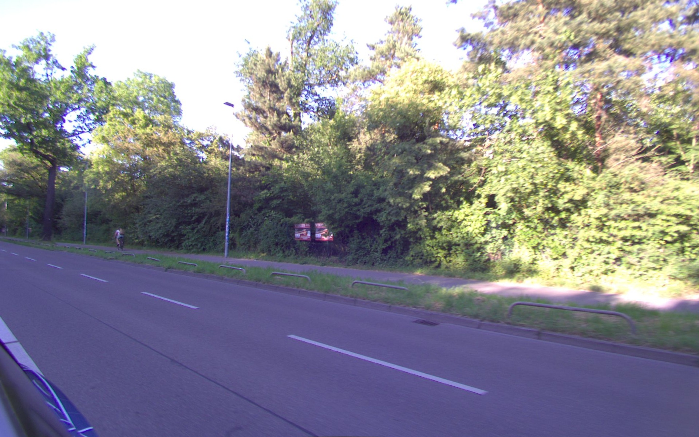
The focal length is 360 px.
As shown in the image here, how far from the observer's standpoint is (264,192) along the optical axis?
2278cm

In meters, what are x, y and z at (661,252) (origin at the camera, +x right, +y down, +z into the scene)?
(8.19, 0.90, 9.39)

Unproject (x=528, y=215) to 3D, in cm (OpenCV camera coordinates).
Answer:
(596, -5, 1171)

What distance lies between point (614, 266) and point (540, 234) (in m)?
2.05

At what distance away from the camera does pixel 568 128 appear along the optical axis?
1026 cm

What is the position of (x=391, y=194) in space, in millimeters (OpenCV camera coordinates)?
(1733, -808, 13129)

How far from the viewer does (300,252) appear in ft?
71.1

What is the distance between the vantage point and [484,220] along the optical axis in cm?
1243

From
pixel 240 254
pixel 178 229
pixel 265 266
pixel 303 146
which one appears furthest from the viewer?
pixel 303 146

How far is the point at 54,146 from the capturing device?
38080 mm

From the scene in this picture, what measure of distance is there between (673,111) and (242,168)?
19.4 metres

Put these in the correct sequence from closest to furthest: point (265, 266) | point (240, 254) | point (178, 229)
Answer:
point (265, 266), point (240, 254), point (178, 229)

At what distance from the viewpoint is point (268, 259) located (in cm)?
1869

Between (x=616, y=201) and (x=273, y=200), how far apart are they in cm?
1789

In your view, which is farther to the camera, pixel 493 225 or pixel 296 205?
pixel 296 205

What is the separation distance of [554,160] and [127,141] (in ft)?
104

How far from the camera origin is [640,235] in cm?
952

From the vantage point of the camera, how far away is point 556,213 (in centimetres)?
1090

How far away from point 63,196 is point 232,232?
4560 centimetres

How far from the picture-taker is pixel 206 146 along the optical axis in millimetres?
35918

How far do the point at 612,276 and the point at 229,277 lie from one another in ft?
38.4

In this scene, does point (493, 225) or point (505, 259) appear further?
point (493, 225)

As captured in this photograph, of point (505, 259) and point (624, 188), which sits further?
point (505, 259)
